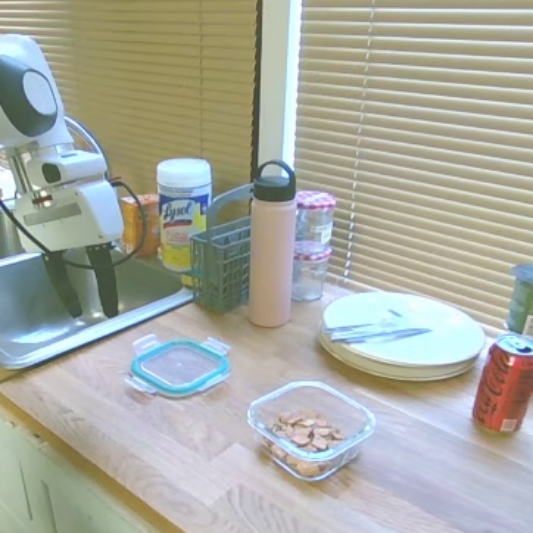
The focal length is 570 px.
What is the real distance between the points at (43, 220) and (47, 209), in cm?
2.0
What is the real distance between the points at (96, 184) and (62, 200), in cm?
5.8
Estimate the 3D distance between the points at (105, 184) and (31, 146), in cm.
10.0
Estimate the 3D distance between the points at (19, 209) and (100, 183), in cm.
17.2
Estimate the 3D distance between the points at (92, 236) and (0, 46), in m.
0.230
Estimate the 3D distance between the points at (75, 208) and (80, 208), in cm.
1.0
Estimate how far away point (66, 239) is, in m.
0.749
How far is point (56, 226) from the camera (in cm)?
75.4
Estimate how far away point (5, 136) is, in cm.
62.3
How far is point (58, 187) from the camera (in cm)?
70.1
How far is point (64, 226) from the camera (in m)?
0.742
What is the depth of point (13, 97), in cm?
60.2
